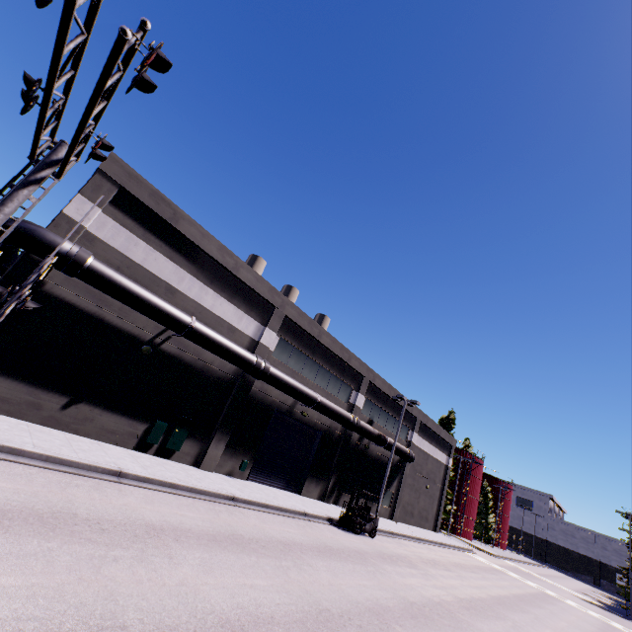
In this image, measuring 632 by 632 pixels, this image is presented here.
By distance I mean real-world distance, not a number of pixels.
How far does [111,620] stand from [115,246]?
13467mm

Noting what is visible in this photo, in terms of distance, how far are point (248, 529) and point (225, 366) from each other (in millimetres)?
8671

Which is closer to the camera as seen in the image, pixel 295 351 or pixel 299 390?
pixel 299 390

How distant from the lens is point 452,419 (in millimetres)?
49594

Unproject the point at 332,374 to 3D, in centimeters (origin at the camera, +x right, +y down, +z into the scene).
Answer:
(126, 455, 2447)

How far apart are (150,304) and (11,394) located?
18.5 ft

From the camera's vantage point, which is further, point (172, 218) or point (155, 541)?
point (172, 218)

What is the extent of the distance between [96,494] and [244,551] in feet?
14.4

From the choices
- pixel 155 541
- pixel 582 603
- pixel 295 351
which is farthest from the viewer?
pixel 582 603

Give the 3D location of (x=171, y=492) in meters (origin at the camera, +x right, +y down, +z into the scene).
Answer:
(-5.22, 6.36, 11.41)

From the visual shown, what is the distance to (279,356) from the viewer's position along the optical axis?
20781 mm

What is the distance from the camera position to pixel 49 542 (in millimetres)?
5699

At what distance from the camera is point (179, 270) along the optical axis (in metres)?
16.0

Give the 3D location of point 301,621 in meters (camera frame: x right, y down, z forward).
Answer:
(-0.30, 6.32, 6.54)

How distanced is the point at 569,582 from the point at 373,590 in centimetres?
6512

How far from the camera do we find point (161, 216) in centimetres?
1516

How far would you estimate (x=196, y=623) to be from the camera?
17.0 ft

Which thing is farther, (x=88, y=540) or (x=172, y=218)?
(x=172, y=218)

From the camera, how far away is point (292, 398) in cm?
2138

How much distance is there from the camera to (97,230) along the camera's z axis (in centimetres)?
1354

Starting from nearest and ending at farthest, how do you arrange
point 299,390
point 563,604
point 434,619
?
point 434,619
point 299,390
point 563,604

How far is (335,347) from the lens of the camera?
24.1m

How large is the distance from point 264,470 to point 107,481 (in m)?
11.4
